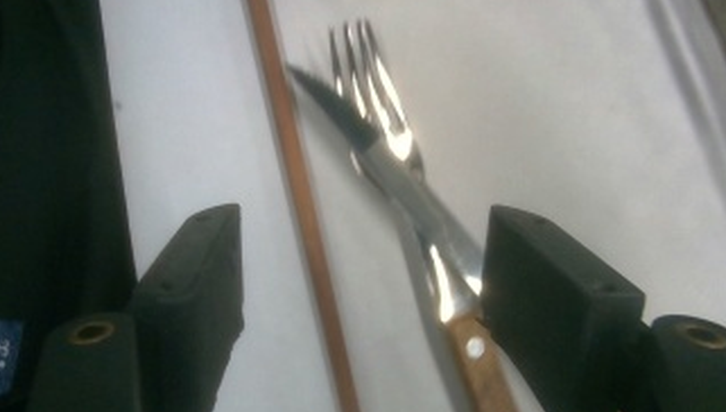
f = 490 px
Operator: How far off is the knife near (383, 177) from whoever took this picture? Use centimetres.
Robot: The z-distance from the camera to the knife near (383, 177) is 16.8 centimetres.
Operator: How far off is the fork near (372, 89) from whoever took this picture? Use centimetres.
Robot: The z-distance from the camera to the fork near (372, 89) is 18.3 centimetres.
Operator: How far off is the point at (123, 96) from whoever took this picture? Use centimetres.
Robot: The z-distance from the camera to the point at (123, 96) is 16.4 centimetres.
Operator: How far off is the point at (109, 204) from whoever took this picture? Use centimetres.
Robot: The z-distance from the camera to the point at (109, 204) is 17.4 centimetres.
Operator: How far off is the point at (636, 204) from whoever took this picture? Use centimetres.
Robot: The z-distance from the camera to the point at (636, 204) is 19.5 centimetres.
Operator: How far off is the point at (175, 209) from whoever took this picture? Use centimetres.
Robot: The z-distance from the camera to the point at (175, 209) is 16.1 centimetres.
